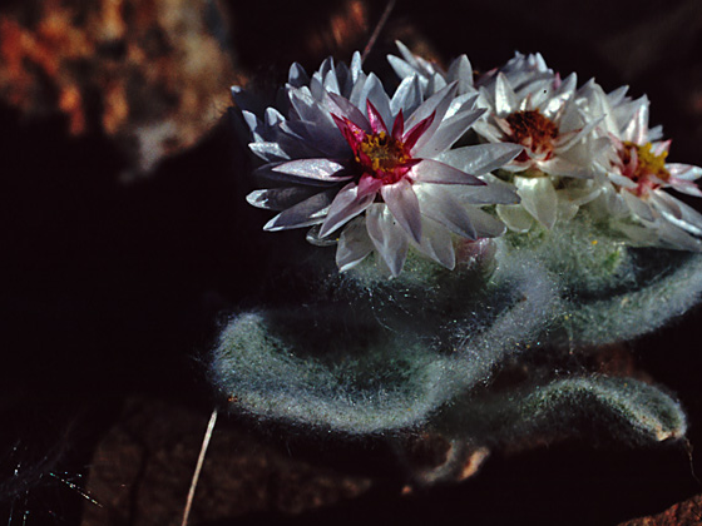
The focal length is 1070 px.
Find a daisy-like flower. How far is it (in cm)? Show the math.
Location: (376, 167)
Edges: (251, 129), (514, 202)
Apparent size = sqrt((514 - 251)^2 + (202 - 129)^2) = 273 px
Physical size ≈ 2.6 cm
Depth = focal length * physical size / apparent size = 1070 * 2.6 / 273 = 10.2 cm
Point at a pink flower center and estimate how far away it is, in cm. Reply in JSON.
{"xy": [382, 144], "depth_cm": 10.1}
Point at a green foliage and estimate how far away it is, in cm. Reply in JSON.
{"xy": [468, 337], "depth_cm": 10.6}
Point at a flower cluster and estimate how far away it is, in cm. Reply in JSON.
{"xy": [461, 160], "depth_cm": 10.3}
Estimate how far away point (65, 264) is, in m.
0.129
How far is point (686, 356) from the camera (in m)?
0.126
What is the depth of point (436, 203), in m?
0.100
